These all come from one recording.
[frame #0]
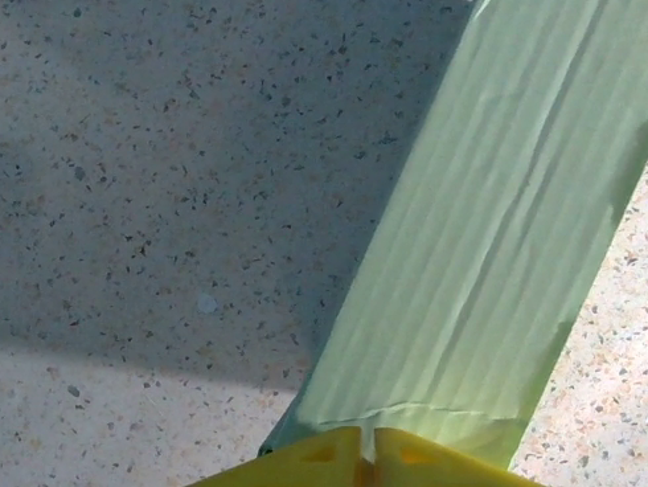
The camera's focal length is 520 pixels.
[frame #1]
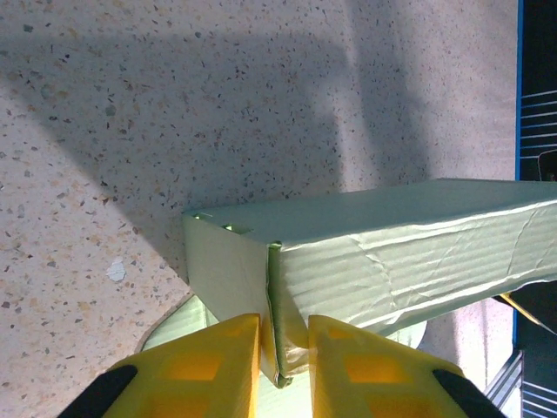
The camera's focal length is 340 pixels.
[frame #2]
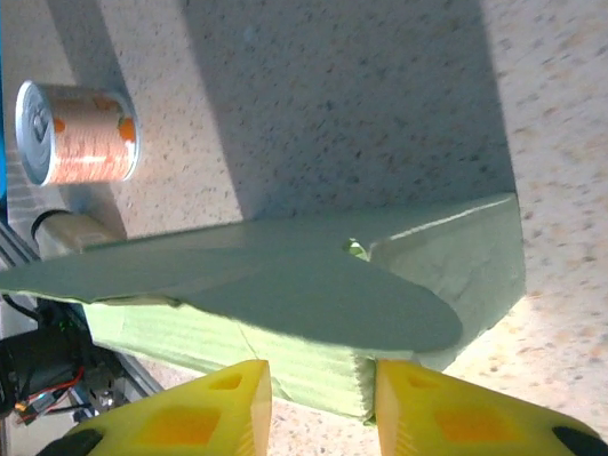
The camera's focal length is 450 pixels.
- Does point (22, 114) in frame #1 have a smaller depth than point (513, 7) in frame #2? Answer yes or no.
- Yes.
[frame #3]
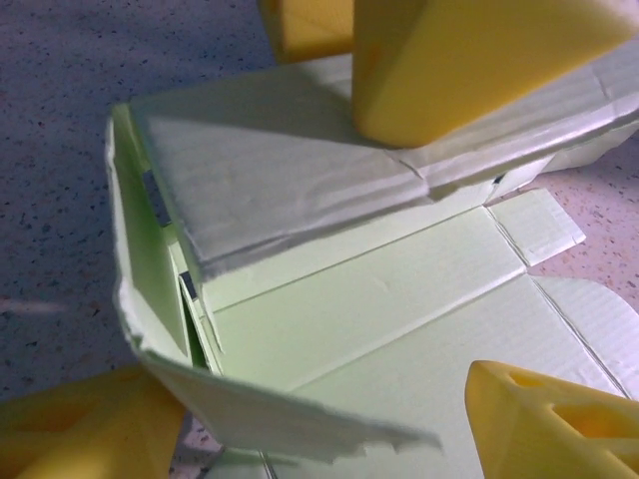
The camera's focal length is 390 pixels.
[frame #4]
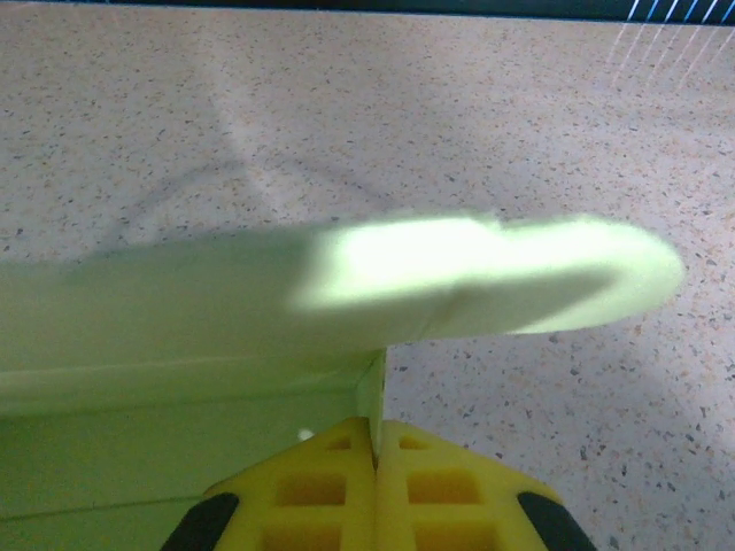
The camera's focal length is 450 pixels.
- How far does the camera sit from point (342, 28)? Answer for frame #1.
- Around 25.3 cm.
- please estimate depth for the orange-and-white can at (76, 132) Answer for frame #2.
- Around 31.3 cm.
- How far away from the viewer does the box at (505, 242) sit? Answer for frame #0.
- Around 9.1 cm.
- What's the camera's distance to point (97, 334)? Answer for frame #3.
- Around 14.0 cm.
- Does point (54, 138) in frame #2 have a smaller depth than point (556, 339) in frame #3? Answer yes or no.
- No.
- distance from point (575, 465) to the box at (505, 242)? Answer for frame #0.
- Around 14.1 cm.
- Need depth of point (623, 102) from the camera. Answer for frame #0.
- Around 8.9 cm.
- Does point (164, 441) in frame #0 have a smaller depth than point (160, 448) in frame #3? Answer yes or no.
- No.
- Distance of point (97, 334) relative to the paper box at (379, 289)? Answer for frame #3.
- Around 11.0 cm.
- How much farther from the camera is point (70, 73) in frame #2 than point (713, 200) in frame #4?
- 14.6 cm.
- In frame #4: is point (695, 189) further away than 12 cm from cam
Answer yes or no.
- Yes.
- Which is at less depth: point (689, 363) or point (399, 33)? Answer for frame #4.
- Point (689, 363).
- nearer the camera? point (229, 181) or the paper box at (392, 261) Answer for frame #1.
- The paper box at (392, 261).
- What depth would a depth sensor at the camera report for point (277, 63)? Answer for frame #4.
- Around 34.6 cm.
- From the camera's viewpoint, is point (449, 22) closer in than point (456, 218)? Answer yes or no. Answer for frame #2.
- No.
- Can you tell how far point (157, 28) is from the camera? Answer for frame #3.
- Around 23.0 cm.
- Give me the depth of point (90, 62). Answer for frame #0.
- Around 21.0 cm.
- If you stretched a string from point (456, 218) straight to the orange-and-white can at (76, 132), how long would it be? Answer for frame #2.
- Around 28.0 cm.
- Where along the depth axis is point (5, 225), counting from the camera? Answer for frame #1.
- Around 12.5 cm.
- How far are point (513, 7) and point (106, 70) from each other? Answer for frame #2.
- Around 32.2 cm.
